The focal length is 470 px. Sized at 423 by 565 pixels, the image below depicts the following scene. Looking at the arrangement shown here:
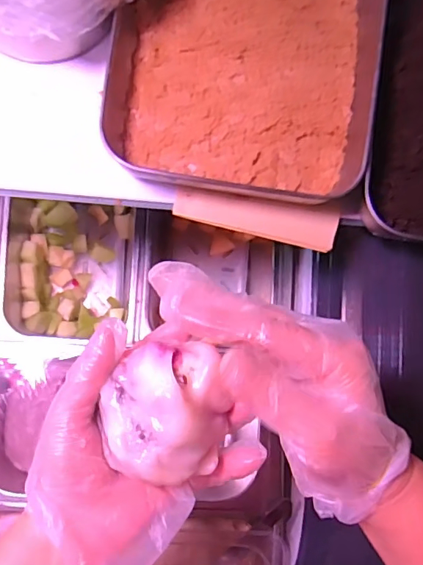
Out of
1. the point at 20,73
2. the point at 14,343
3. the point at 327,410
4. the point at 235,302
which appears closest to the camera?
the point at 327,410

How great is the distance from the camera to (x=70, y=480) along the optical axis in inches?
9.70

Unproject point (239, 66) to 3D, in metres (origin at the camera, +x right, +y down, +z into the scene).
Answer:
(0.019, -0.161, 0.405)

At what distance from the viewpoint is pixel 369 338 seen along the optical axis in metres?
0.43

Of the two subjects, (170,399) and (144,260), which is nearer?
(170,399)

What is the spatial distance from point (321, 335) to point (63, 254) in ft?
1.44

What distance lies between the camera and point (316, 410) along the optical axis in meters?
0.22

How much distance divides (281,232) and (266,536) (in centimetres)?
32.9

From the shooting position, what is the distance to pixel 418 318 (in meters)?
0.41

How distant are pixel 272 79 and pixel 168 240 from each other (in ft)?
0.90

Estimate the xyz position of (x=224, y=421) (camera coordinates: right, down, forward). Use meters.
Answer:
(0.007, 0.079, 0.259)

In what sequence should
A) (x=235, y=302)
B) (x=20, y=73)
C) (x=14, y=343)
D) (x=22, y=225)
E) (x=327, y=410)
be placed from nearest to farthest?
(x=327, y=410) → (x=235, y=302) → (x=20, y=73) → (x=14, y=343) → (x=22, y=225)

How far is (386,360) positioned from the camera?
0.41m

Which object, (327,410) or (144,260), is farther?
(144,260)

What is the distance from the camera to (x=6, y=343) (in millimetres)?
513

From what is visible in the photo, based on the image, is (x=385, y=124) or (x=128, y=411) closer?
(x=128, y=411)

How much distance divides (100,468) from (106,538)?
4.0 cm

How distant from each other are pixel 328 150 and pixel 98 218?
1.085 ft

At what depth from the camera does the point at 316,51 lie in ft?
1.36

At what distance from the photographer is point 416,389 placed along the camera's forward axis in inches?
15.48

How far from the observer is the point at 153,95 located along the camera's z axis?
0.40 metres

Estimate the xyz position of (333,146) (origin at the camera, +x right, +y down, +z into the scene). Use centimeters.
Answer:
(9.3, -10.0, 40.4)

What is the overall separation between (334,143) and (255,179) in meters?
0.07
